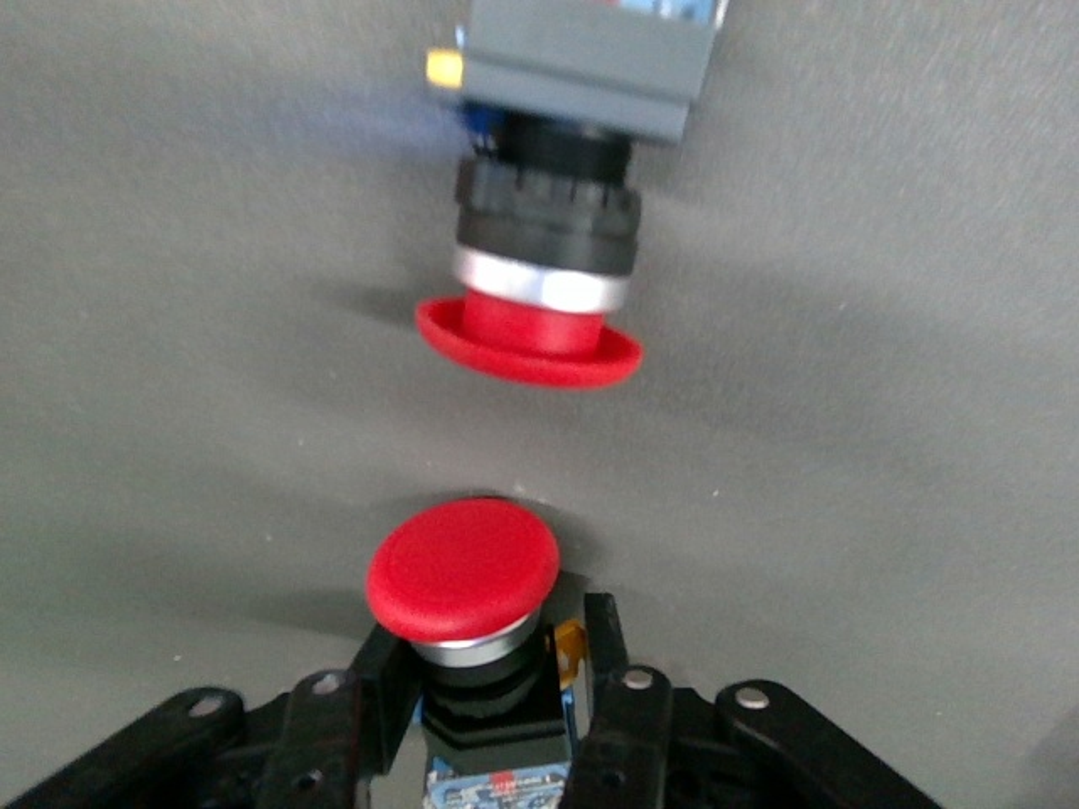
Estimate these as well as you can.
Question: Not the length, the width: how wide is the red-capped button (inches)?
Answer: 1.5

Question: What's the depth to the red-capped button (inches)?
Answer: 5.0

